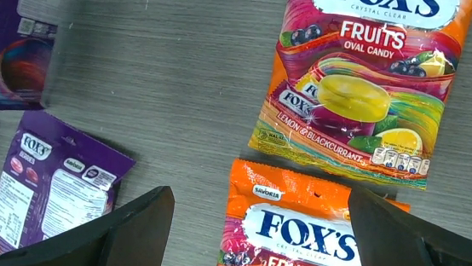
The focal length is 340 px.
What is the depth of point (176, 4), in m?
0.285
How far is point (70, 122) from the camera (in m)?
0.319
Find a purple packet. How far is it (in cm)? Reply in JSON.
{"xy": [61, 176], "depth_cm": 29.3}
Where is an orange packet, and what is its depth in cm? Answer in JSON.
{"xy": [377, 15], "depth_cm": 22.8}
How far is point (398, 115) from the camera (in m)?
0.233
